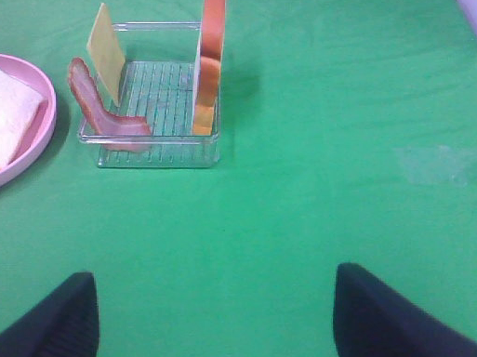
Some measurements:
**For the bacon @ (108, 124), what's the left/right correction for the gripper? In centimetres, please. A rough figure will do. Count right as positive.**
-10

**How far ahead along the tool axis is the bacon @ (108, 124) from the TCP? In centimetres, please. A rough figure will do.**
36

